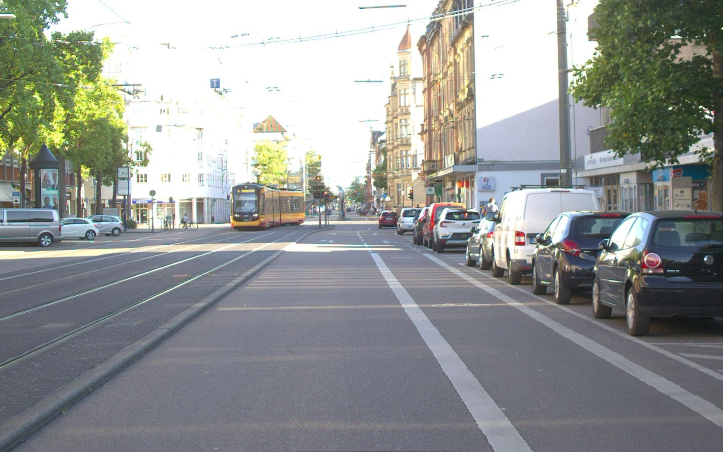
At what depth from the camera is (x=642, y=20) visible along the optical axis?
29.1 meters

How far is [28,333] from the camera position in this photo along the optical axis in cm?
1620

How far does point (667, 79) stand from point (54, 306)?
1630cm

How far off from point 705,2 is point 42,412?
26.0 meters

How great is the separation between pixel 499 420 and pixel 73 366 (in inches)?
189

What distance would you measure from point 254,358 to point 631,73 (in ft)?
71.8

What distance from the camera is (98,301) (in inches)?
845

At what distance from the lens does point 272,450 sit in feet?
28.0

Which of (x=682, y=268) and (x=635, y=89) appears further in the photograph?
(x=635, y=89)

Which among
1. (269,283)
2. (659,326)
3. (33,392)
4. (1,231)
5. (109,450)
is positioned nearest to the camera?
(109,450)

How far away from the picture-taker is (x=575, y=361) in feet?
43.3

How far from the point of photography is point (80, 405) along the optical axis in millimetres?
10112

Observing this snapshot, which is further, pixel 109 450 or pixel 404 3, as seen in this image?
pixel 404 3

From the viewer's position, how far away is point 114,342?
48.7 feet

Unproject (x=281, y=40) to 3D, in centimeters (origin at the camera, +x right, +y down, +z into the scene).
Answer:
(-259, -601, 4308)

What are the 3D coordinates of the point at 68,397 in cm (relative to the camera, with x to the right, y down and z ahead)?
(-238, 143, 1060)

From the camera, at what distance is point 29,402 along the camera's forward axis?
10331 mm

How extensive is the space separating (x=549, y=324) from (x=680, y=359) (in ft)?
13.3

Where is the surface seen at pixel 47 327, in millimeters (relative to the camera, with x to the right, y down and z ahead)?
(-4139, 1392, 17126)

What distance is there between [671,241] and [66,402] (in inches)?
304

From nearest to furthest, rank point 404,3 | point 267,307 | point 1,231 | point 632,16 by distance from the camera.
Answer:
point 267,307
point 632,16
point 404,3
point 1,231

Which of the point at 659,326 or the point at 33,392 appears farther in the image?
the point at 659,326

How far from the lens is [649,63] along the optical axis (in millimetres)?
30855
